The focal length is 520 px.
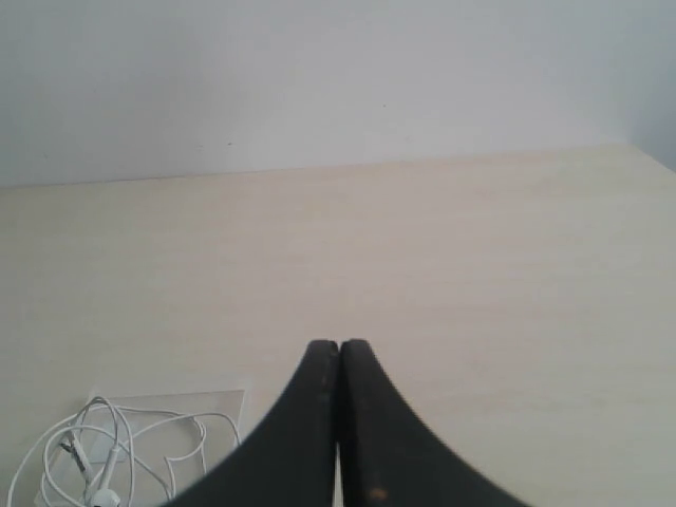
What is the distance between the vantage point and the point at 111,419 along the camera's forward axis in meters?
0.354

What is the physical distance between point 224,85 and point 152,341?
1.164 ft

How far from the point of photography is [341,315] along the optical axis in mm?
431

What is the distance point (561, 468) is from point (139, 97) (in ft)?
1.971

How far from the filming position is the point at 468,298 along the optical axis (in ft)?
1.446

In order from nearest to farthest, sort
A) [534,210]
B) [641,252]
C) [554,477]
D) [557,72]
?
1. [554,477]
2. [641,252]
3. [534,210]
4. [557,72]

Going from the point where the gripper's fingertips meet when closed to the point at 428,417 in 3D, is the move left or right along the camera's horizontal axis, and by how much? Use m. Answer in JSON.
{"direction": "right", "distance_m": 0.060}

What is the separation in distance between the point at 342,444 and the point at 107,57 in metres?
0.649

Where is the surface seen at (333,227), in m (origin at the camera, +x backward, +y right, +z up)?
(-0.563, -0.003, 0.007)

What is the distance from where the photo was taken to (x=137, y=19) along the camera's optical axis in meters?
0.607

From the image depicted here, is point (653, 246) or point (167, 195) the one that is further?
point (167, 195)

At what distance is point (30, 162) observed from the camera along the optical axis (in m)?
0.709

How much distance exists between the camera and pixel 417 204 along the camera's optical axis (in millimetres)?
596

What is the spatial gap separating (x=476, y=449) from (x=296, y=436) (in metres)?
0.273

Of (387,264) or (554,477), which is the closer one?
(554,477)

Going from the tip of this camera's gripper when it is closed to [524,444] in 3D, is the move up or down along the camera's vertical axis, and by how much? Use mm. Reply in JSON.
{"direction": "down", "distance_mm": 94}

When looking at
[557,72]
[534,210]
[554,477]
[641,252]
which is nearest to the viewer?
[554,477]

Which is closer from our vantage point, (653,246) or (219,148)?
(653,246)

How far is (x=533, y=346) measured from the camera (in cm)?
38.6

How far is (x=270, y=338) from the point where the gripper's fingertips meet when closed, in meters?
0.301

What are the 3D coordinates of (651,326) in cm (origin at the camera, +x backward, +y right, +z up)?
(-39.7, 23.8, -7.0)

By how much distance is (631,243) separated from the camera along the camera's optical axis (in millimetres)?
497

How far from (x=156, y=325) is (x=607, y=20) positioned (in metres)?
0.599

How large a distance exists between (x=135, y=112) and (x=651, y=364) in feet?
2.014

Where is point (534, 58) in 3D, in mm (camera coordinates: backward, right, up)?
(-639, 242, 213)

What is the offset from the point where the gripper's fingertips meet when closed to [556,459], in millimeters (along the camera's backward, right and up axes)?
(-185, 128, -99)

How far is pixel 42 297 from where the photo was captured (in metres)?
0.488
